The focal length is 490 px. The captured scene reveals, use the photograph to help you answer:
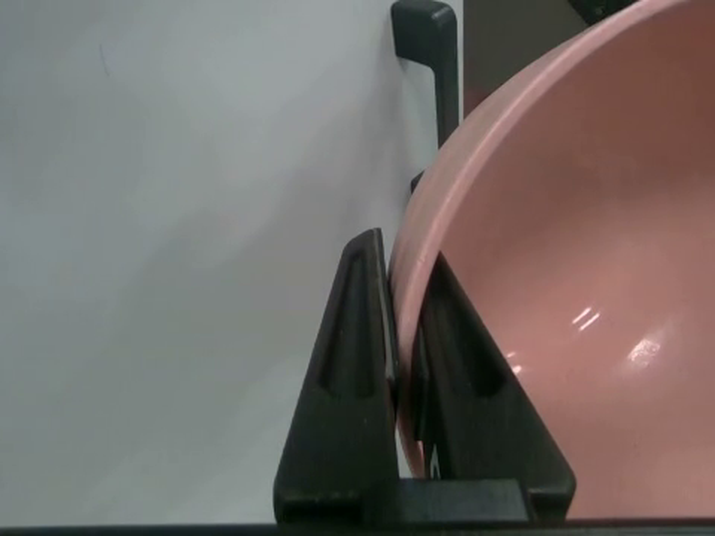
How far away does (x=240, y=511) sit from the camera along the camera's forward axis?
25.9cm

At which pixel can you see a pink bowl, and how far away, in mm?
[626,268], 156 mm

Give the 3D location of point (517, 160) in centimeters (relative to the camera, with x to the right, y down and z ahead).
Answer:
(4.3, -2.9, 13.1)

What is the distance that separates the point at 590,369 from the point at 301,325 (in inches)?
4.66

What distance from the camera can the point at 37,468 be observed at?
0.499 feet

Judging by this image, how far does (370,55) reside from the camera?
17.2 centimetres

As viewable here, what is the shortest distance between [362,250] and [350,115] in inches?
3.53

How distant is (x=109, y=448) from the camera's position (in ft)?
0.559

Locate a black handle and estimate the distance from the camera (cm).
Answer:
(425, 43), 17.5 cm

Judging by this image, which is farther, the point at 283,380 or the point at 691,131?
the point at 283,380

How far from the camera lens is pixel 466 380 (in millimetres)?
79

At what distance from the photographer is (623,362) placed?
0.159m

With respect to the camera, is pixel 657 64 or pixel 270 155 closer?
pixel 657 64

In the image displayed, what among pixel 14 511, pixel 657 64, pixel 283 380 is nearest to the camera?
pixel 657 64

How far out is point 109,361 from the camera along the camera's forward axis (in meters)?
0.153

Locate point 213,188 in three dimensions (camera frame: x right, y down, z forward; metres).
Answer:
(-0.045, -0.025, 0.150)

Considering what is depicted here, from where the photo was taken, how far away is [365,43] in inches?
6.59

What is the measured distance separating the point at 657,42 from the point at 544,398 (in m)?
0.104

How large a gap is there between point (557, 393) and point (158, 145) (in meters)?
0.142
